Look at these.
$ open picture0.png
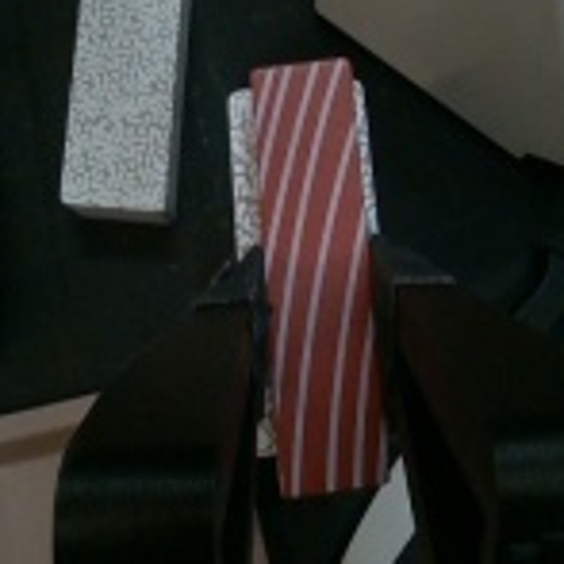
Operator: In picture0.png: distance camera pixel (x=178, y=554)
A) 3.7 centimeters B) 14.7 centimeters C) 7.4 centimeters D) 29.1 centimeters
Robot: C
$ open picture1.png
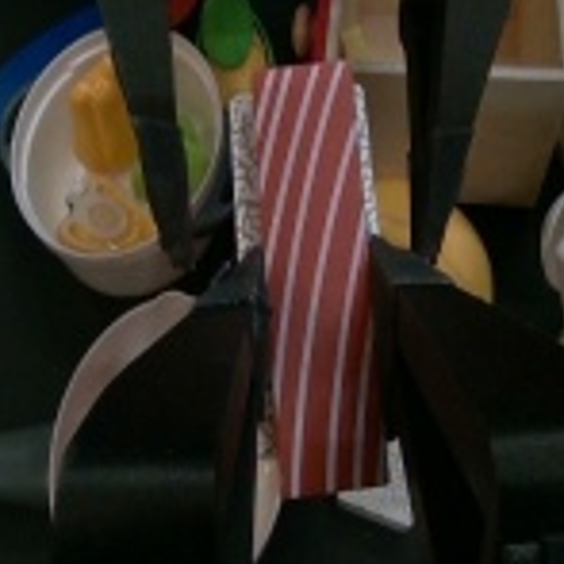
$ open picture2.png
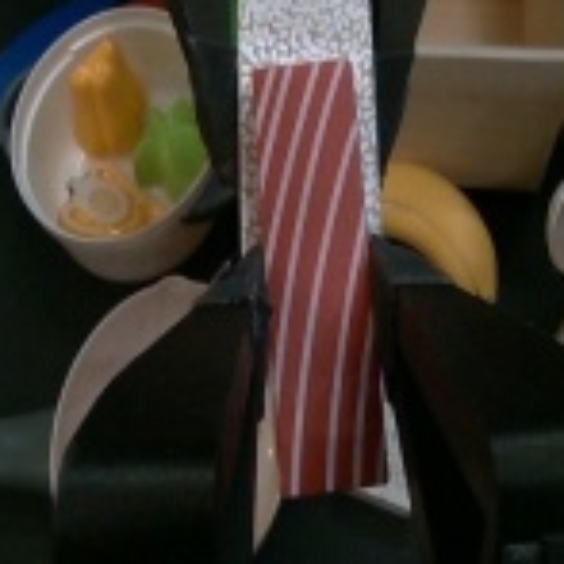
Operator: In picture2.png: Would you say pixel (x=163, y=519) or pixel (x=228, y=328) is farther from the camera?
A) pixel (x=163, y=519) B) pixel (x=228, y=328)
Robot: B
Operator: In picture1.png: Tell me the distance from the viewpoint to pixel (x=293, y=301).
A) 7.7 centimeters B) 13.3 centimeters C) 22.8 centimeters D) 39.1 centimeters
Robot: B
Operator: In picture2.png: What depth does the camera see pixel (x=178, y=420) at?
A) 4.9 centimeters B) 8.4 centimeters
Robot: B
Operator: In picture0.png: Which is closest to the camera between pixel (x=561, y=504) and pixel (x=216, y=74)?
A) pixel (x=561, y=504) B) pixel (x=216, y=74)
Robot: A
